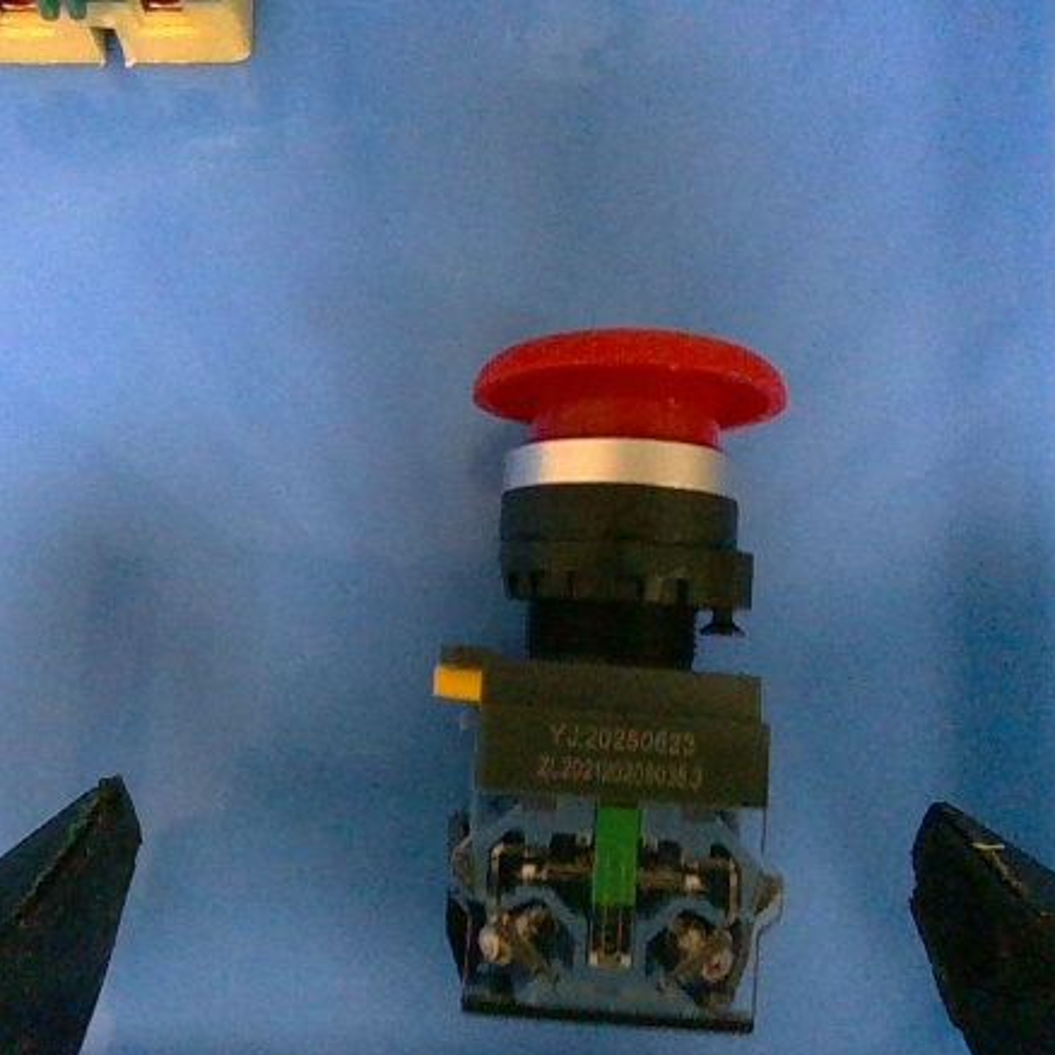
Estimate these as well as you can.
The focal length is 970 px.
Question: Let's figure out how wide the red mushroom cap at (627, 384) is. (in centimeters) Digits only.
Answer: 1.2

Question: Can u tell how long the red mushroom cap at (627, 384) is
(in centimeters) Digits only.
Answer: 3.4

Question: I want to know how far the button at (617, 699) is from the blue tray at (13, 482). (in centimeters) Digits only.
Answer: 9.2

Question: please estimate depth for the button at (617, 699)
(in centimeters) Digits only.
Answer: 10.2

